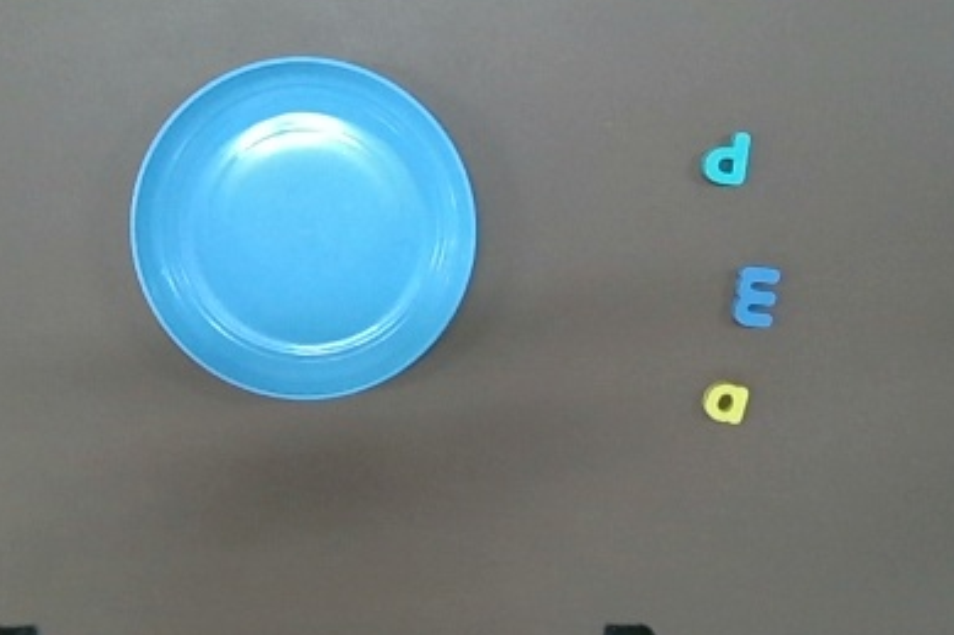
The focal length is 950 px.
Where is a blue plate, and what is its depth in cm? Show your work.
Pixel: (302, 229)
Endpoints: (131, 229), (477, 229)
Apparent size = 477 - 131 = 346 px
True size ≈ 19.8 cm
Distance from the camera = focal length × true size / apparent size = 950 × 19.8 / 346 = 54.4 cm
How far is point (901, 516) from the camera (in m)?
0.608
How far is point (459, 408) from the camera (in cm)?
58.9
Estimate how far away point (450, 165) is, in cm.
54.3
